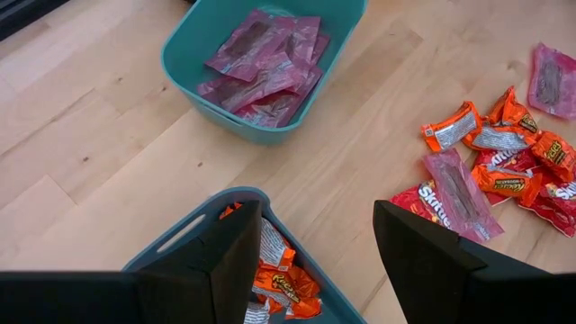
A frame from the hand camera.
**I want to know how far the surface at [90, 264] is from the surface at [461, 274]. (Unit: inches) Don't use digits.**
thirteen inches

**How far is the surface at [90, 264] from where the picture was taken (inches)? Don't use digits.**
eleven inches

**What is the true 3D distance from the surface at [494, 146] to the surface at [483, 126] (inches)? Don't use digits.**
one inch

**From this vantage point, how far off is the surface at [265, 170] (inches)? Don't use digits.**
thirteen inches

**The surface at [461, 274] vs the surface at [409, 26]: is the first one nearer the camera? Write 1 for yes and 0 for no.**
1

**What's the distance to the surface at [361, 58] from the camera position (inches)? Don't use digits.**
fifteen inches

